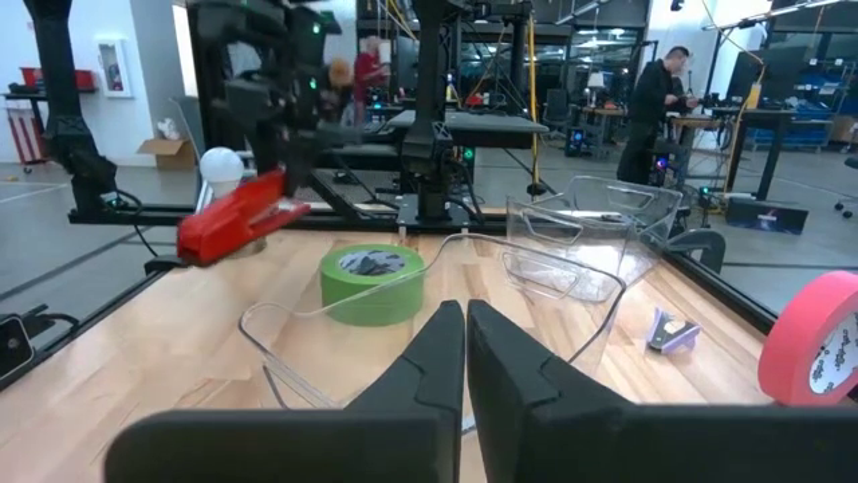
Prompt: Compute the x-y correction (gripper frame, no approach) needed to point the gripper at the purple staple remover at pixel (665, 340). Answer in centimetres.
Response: right by 23.2 cm / down by 18.8 cm

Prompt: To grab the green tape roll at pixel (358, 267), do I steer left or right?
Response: left

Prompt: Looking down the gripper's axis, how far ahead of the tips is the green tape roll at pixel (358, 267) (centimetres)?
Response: 36.4 cm

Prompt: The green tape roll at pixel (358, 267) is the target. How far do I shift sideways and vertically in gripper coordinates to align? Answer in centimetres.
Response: left by 8.7 cm / down by 14.5 cm

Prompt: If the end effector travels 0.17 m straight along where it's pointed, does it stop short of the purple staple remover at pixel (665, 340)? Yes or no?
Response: yes

